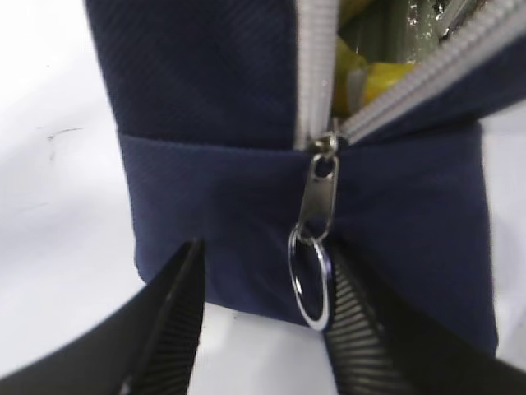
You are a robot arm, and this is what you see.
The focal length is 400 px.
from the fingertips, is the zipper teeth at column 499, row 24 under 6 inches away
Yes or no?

Yes

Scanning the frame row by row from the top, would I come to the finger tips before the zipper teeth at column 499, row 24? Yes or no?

No

